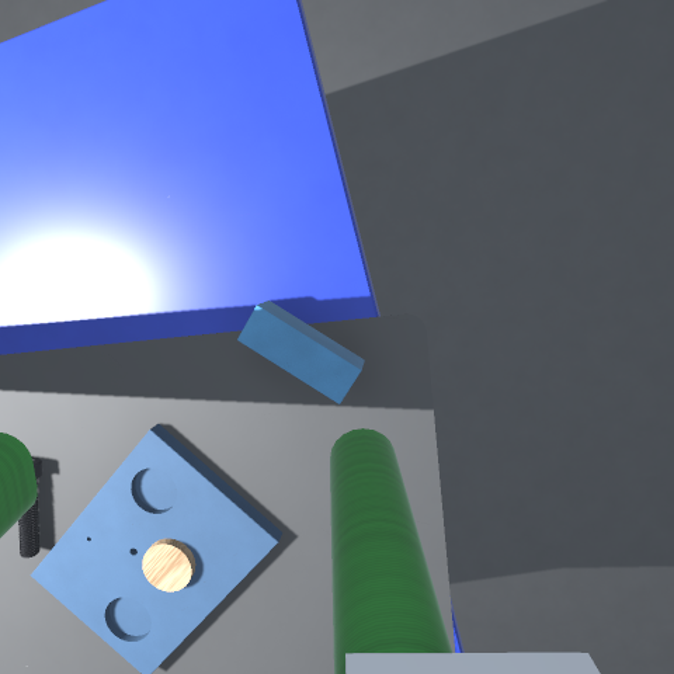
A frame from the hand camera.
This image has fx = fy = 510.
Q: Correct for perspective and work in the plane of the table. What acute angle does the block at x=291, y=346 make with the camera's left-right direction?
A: 31 degrees.
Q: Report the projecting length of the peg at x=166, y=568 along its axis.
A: 0.3 inches.
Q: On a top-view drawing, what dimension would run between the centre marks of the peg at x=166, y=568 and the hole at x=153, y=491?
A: 2.6 inches.
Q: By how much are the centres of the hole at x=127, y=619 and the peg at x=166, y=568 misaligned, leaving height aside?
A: 3.0 inches.
